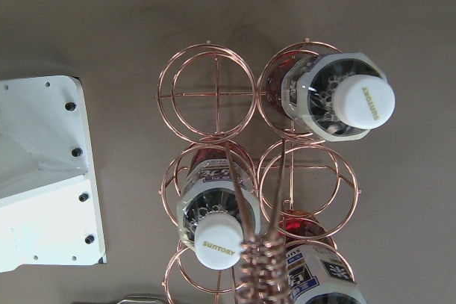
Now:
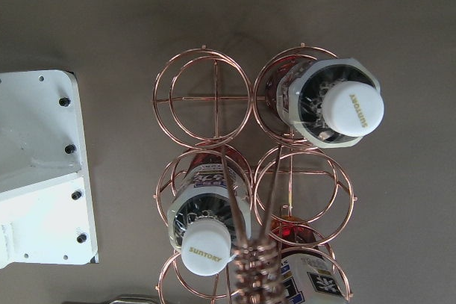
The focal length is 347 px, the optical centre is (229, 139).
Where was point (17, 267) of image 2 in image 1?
[27, 269]
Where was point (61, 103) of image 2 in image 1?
[67, 108]
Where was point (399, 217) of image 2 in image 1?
[400, 210]
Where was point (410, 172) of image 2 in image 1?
[409, 165]
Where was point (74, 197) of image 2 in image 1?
[81, 199]
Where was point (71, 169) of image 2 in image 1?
[78, 171]
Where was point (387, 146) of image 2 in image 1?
[386, 140]
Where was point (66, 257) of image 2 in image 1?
[74, 258]
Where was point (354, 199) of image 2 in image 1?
[359, 191]
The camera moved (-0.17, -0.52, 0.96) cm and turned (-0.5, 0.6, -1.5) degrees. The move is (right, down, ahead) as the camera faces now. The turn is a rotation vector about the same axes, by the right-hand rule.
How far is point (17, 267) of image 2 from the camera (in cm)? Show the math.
In image 1: (27, 269)
Lens distortion: small
Without the rotation = (27, 269) rotated by (0.5, -0.6, 1.5) degrees = (19, 261)
Disparity in y = 261 - 267 = -6 px, too small to triangulate
Estimated depth ≈ 49.5 cm
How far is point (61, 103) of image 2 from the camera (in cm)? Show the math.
In image 1: (67, 108)
Lens distortion: small
Without the rotation = (67, 108) rotated by (0.5, -0.6, 1.5) degrees = (63, 100)
Disparity in y = 100 - 103 = -3 px, too small to triangulate
Estimated depth ≈ 42.8 cm
